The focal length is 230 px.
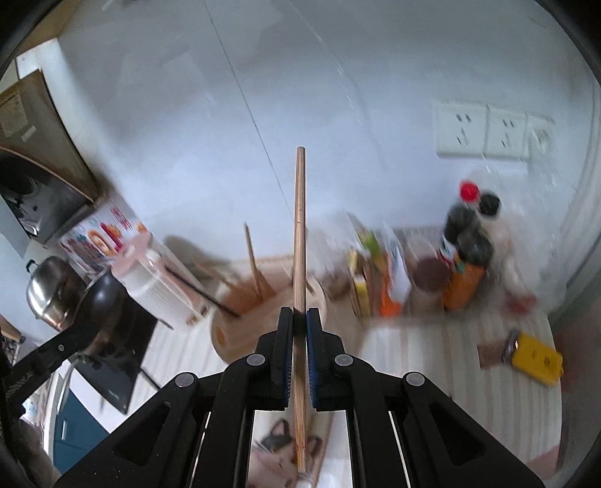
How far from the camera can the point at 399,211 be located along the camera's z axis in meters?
0.37

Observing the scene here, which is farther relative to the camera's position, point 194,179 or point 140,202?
point 140,202

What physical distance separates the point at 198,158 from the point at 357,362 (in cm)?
38.0

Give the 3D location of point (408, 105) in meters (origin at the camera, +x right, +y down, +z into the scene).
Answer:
(0.140, -0.193, 0.225)

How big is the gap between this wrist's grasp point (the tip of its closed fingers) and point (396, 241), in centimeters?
20.3

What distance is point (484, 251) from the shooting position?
0.24 meters

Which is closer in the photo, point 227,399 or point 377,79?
point 227,399

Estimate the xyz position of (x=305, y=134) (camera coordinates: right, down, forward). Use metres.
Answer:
(0.009, -0.168, 0.287)

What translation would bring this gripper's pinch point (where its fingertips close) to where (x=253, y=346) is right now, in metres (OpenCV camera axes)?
(-0.048, 0.058, 0.094)

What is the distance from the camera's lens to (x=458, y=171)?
27.8cm

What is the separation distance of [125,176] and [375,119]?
49.0 centimetres

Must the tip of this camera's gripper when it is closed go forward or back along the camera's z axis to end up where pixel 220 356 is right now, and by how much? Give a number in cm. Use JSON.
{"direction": "forward", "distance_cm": 9.4}

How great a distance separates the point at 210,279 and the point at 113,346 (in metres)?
0.35

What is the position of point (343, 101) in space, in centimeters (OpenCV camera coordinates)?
(5.7, -19.6, 24.0)

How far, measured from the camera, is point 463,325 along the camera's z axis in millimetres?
335

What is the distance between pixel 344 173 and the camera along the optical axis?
0.33m

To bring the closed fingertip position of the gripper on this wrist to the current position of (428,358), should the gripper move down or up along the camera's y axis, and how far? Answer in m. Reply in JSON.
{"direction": "down", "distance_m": 0.140}

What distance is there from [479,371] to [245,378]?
0.42 metres

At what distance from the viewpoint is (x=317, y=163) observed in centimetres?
32.2

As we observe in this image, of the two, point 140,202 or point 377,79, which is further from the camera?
point 140,202

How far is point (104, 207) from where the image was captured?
45.3 cm

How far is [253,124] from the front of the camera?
282 millimetres

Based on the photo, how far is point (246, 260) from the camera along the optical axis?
0.54 metres

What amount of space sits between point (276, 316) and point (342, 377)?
17.5 centimetres

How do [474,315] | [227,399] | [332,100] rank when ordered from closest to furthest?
1. [227,399]
2. [332,100]
3. [474,315]

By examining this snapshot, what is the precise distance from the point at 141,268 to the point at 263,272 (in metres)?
0.27

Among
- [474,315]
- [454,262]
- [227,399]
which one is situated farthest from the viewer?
[474,315]
